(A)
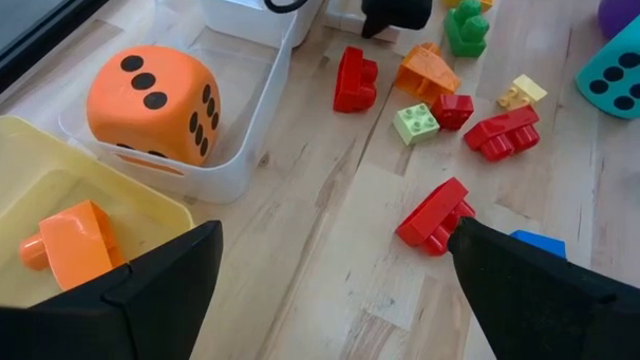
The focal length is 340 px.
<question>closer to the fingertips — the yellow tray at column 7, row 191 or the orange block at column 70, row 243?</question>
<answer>orange block</answer>
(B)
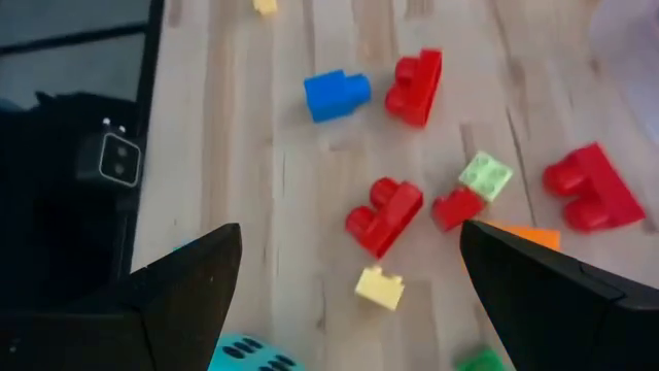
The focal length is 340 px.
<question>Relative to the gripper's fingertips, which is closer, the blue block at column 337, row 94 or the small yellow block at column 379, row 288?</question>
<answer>small yellow block</answer>
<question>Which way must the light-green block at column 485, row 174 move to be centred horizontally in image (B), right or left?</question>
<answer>left</answer>
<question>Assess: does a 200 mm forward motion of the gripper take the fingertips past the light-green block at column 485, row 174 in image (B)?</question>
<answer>Yes</answer>
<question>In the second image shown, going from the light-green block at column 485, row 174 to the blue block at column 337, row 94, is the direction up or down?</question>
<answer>up</answer>
